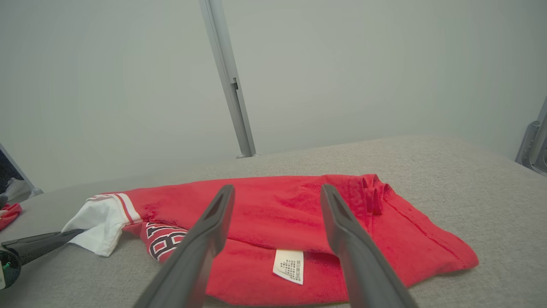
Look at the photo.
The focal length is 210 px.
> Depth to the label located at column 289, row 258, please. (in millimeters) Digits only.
182
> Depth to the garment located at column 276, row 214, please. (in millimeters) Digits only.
222
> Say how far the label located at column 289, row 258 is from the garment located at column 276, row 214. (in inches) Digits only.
2.0
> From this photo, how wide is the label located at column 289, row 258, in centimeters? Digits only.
2.5
